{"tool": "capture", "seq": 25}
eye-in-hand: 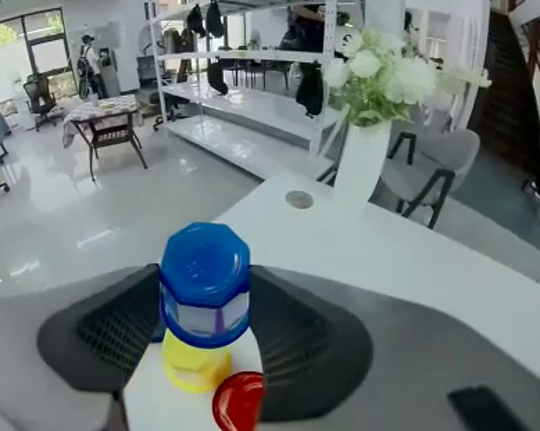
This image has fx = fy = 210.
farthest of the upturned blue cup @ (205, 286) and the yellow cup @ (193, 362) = the yellow cup
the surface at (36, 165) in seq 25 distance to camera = 150.6 cm
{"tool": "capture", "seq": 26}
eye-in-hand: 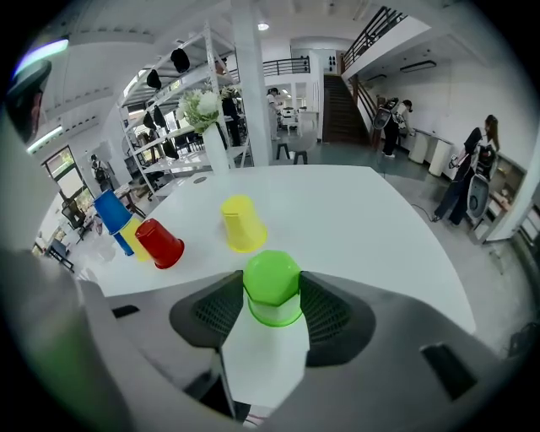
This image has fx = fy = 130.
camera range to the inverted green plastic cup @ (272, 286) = 9.2 cm
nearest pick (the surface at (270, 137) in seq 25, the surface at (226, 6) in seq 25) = the surface at (226, 6) in seq 25
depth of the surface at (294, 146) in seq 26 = 146.1 cm
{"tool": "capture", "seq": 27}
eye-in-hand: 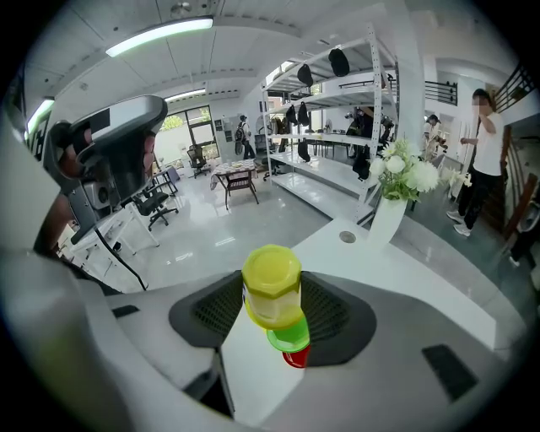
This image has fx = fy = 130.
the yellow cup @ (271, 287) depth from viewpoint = 8.9 cm
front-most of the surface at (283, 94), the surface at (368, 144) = the surface at (368, 144)
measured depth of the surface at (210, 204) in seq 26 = 33.7 cm
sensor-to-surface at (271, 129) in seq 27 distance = 472.0 cm
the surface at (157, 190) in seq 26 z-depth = 221.0 cm
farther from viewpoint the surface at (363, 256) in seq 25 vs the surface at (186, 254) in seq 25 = the surface at (363, 256) in seq 25
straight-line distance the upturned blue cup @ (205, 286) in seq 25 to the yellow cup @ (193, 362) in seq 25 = 11.2 cm
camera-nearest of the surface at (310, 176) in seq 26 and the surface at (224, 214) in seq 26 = the surface at (224, 214) in seq 26
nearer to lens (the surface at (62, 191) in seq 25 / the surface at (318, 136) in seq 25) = the surface at (318, 136) in seq 25
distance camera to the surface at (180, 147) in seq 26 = 299.0 cm
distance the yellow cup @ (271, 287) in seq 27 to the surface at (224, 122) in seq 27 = 569.5 cm
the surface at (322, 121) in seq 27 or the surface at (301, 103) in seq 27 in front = the surface at (301, 103) in seq 27
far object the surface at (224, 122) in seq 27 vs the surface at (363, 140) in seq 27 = the surface at (224, 122) in seq 27
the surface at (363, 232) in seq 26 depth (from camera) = 21.5 cm
